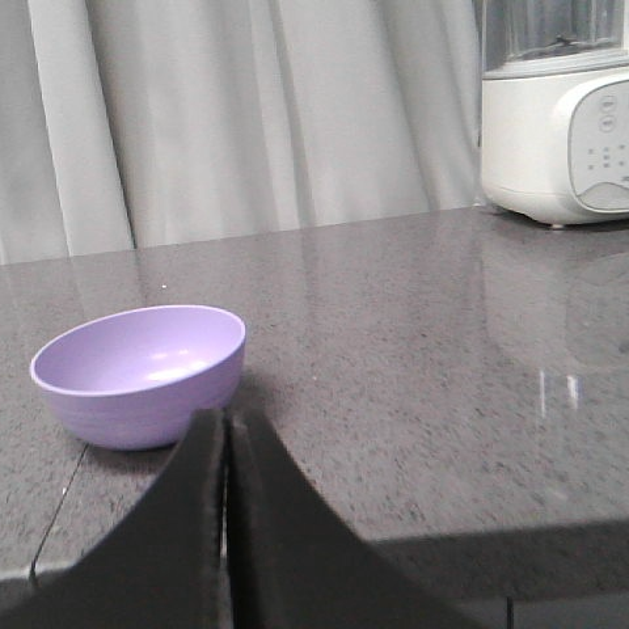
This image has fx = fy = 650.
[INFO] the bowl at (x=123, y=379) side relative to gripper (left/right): left
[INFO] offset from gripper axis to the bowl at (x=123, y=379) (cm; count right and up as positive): (-7.0, -14.6)
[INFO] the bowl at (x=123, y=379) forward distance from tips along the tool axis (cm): 29.6
